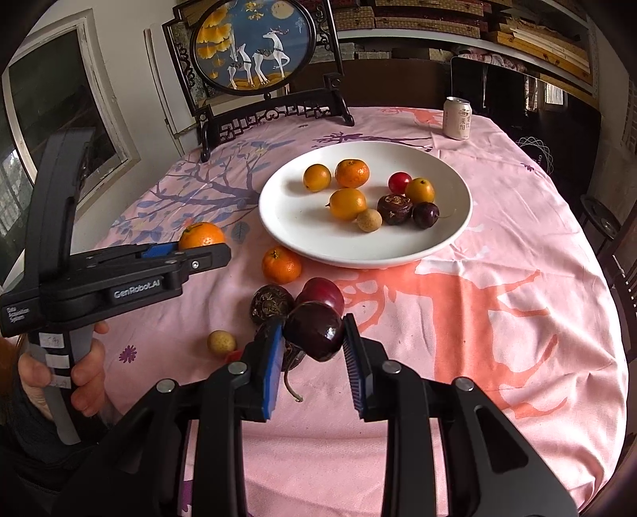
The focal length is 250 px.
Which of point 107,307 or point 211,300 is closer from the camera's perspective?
point 107,307

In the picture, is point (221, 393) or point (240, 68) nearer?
point (221, 393)

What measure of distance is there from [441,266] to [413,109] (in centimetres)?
60.3

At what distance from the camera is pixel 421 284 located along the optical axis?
21.1cm

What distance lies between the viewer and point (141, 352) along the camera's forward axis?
19.9 centimetres

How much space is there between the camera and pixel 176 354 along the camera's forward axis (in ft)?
0.643

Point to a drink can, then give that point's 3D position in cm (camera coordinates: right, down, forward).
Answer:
(458, 118), at (29.8, -29.3, 38.1)

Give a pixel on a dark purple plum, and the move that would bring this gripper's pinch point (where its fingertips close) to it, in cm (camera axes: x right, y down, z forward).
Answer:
(315, 333), offset (-0.1, -0.4, -2.3)

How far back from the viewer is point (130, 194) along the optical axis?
103.6 centimetres

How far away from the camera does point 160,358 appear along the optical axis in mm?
194

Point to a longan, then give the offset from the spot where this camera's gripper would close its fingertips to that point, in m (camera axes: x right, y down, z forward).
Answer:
(221, 343), offset (-0.077, 0.032, 0.053)

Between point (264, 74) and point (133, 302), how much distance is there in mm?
606

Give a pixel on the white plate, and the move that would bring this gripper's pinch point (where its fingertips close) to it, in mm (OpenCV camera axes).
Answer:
(303, 235), offset (-14, -63, 141)

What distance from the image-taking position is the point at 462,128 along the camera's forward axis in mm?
394

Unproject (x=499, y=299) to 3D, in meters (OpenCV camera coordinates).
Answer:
(0.171, 0.037, 0.178)

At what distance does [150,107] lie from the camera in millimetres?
991

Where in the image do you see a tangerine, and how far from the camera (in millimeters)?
(281, 265), 223 millimeters

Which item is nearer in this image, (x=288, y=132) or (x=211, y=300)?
(x=211, y=300)

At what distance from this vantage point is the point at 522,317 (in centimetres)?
15.9

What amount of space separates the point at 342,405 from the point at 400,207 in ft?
0.655

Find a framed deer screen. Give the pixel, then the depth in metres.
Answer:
[255, 52], 0.419 metres

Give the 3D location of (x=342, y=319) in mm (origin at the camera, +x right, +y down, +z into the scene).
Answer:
(13, 29, 116)

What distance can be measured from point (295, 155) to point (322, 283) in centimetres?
31.7
